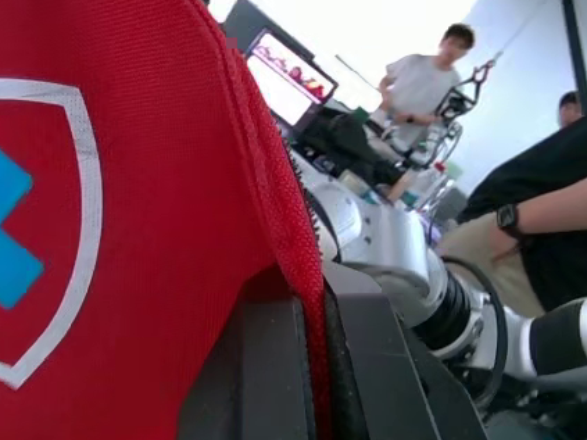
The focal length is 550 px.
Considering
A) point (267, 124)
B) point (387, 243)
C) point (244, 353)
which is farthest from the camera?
point (387, 243)

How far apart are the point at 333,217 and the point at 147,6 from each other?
0.232 m

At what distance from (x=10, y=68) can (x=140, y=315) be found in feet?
0.190

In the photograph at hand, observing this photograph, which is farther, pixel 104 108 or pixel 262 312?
pixel 104 108

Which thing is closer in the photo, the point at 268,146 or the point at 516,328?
the point at 268,146

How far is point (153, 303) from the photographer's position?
11.4cm

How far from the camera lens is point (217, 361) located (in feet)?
0.228

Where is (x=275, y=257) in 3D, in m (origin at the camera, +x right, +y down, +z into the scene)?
(-0.003, 0.006, 0.084)

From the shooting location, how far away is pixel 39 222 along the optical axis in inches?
4.56

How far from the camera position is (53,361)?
125mm

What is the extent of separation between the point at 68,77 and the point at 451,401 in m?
0.088

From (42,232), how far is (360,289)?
75 millimetres

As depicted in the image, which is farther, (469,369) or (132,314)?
(469,369)

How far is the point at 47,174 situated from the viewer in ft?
0.367

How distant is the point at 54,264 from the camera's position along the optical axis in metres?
0.118

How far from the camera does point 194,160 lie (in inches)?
3.91

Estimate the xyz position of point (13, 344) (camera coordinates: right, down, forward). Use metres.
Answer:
(-0.068, 0.030, 0.126)

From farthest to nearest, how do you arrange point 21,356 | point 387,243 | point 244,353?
point 387,243 → point 21,356 → point 244,353

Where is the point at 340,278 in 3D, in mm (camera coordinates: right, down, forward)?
(7, 9, 83)

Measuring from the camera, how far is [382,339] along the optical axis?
2.78 inches

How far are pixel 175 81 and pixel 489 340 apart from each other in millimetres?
352

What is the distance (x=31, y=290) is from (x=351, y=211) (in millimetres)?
230

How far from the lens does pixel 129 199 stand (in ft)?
0.355
